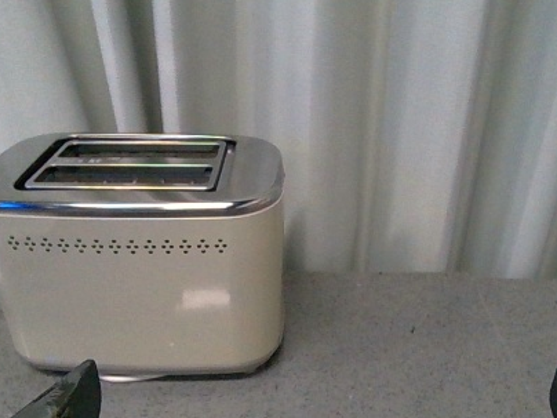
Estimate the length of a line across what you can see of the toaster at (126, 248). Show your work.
True span ≈ 22.0 cm
Edges: (126, 134), (126, 375)
Span in pixels = 375 - 134 = 241 px
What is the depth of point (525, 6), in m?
0.53
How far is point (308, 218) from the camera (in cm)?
63.4
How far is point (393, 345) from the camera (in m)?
0.54
